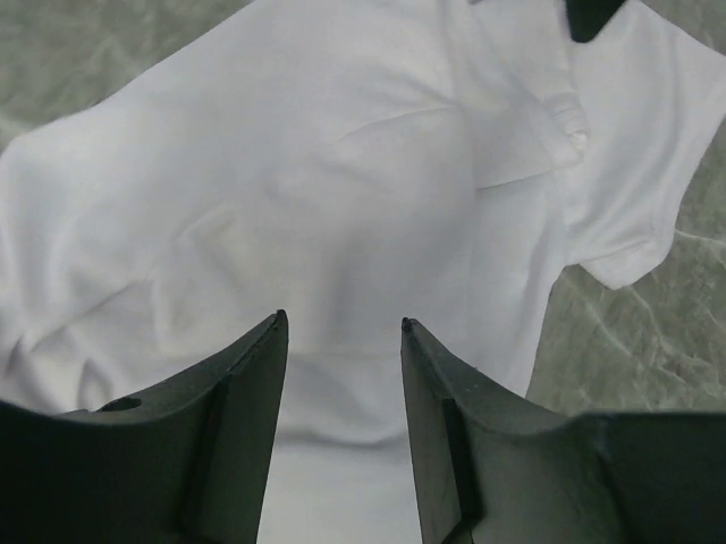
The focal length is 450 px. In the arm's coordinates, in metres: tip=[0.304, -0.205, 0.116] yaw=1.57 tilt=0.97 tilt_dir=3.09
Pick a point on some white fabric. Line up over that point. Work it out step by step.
White fabric: at (319, 163)
Spot straight below the gripper: (341, 321)
Gap right in the image ≈ -0.014 m
Gap up in the image ≈ 0.089 m
Image right, in the arm's axes = (cos(yaw), sin(yaw)) = (cos(1.57), sin(1.57)) = (0.001, 1.000)
Image up, in the arm's axes = (-sin(yaw), cos(yaw)) = (-1.000, 0.001)
Move = gap right × image right + gap up × image up = -0.014 × (0.001, 1.000) + 0.089 × (-1.000, 0.001) = (-0.089, -0.014) m
Target = tip + move = (0.304, -0.205) + (-0.089, -0.014) = (0.215, -0.219) m
Distance to move = √((-0.089)² + (-0.014)²) = 0.090 m
Lined up to begin with (within 0.02 m)? 0.090 ≥ 0.02, so no
